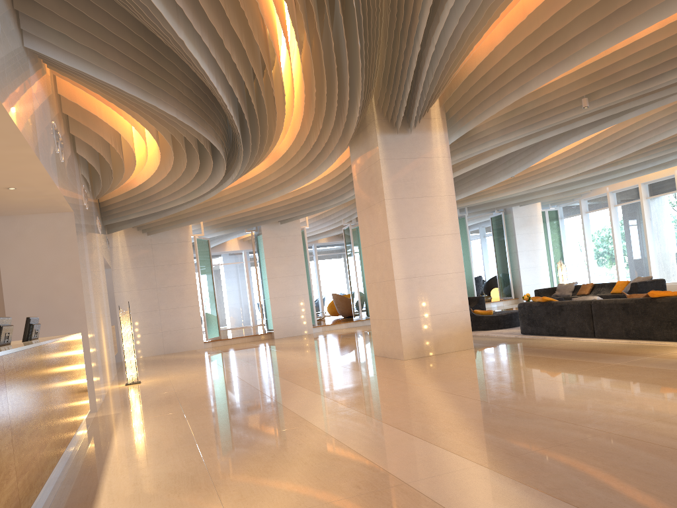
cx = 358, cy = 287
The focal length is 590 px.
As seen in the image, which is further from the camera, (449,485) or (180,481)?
(180,481)

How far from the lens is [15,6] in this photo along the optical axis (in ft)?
15.1

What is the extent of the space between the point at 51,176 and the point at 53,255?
6.57ft

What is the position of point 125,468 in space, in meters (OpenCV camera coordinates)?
(-1.80, 1.39, 4.51)

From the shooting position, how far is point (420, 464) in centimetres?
373

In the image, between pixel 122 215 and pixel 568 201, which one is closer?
pixel 122 215

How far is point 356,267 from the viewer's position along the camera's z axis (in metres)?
19.4

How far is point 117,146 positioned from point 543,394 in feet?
25.2

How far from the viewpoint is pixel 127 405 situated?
7851 millimetres

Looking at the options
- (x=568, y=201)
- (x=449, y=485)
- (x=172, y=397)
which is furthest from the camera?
(x=568, y=201)

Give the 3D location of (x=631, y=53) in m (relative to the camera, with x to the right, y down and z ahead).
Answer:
(3.62, -3.11, 7.80)

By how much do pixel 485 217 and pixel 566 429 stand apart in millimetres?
21441

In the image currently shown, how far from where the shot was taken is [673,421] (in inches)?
158

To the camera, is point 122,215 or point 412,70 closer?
point 412,70

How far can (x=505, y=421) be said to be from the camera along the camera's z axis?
15.0 ft

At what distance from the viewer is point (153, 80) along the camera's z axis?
6.44 meters

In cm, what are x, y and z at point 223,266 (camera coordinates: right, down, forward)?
(-580, -93, 2518)

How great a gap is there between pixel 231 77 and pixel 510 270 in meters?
16.5

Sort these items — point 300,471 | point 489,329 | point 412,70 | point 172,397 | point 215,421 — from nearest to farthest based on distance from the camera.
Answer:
point 300,471
point 215,421
point 412,70
point 172,397
point 489,329

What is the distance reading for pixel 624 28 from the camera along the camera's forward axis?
635 cm

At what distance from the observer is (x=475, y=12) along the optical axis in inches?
223

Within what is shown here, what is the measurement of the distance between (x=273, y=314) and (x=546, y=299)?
10.1 meters

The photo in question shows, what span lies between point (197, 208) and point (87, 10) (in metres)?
10.2
